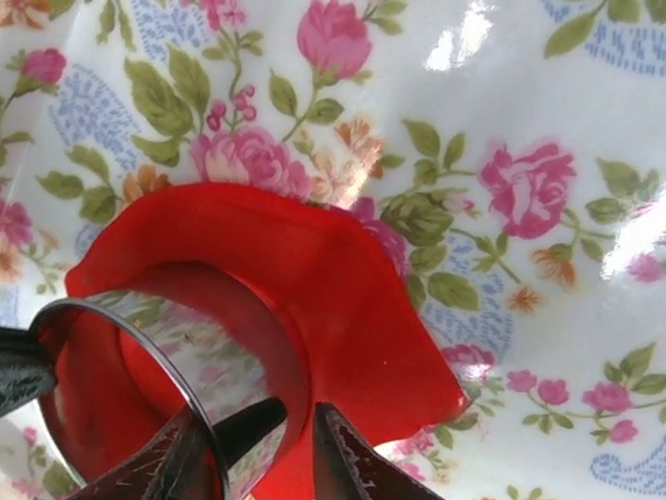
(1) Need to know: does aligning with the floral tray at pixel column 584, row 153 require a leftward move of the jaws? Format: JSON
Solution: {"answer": false}
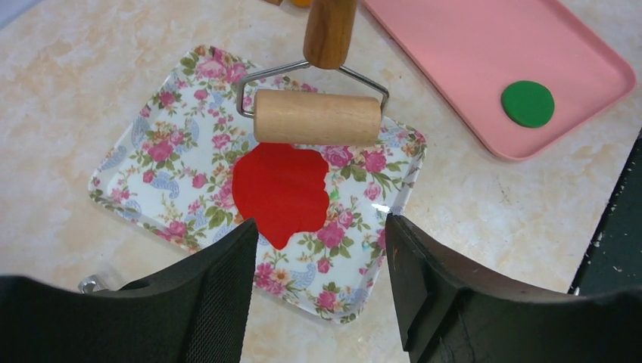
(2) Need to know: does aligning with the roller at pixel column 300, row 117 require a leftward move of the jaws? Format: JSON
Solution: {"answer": true}
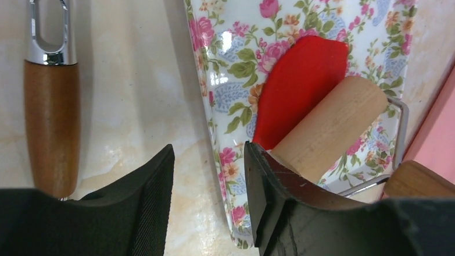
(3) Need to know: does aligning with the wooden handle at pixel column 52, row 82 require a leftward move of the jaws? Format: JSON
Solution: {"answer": true}
